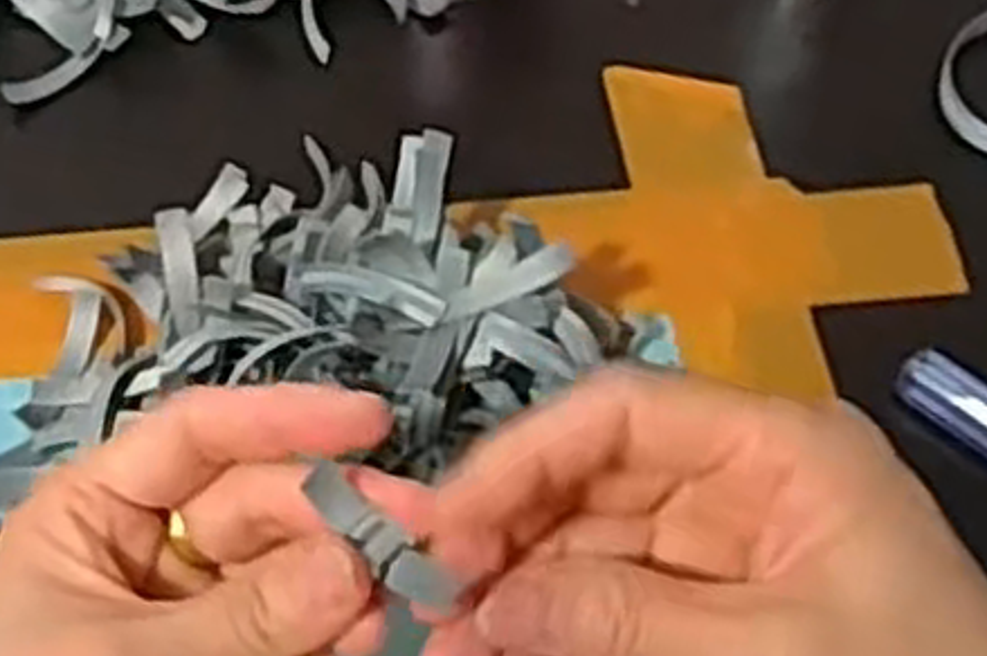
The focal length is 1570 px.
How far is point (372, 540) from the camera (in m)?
0.316
